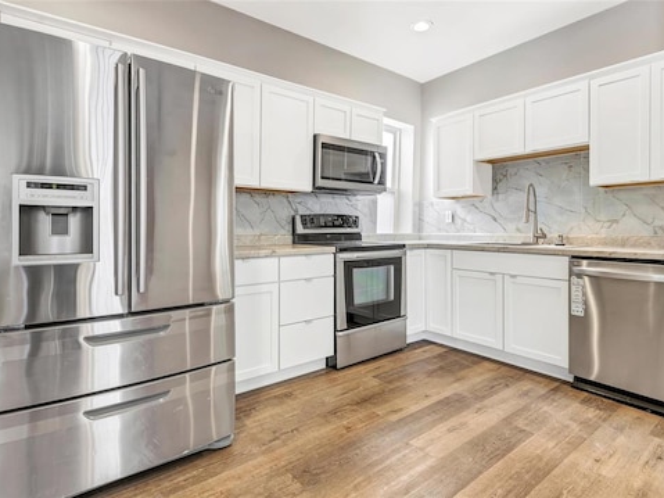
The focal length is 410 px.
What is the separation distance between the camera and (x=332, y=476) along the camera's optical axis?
174cm

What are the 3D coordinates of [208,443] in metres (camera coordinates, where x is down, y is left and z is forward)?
(0.90, 0.57, 1.89)

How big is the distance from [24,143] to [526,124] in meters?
3.23

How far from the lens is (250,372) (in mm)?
2585

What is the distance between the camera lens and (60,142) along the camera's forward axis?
152 cm

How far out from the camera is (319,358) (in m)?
2.93

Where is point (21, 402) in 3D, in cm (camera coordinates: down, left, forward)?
(55, 110, 146)

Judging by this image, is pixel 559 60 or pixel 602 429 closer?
pixel 602 429

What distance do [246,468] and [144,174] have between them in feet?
4.40

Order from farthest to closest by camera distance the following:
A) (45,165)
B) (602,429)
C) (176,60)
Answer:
(176,60), (602,429), (45,165)

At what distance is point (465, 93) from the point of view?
3983 millimetres

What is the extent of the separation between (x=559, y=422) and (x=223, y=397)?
177 centimetres

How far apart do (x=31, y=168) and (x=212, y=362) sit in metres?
1.06

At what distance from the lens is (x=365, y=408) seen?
2371mm

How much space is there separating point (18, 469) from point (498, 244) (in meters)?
3.27

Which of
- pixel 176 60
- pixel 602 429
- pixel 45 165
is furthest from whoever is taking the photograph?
pixel 176 60

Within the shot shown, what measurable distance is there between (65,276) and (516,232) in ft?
11.0

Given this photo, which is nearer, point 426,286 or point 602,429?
point 602,429

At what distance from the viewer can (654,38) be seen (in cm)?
275

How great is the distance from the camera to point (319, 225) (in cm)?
352

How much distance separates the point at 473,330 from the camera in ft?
10.7

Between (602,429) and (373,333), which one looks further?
(373,333)

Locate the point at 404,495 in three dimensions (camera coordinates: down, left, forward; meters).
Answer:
(0.98, -0.29, 1.60)
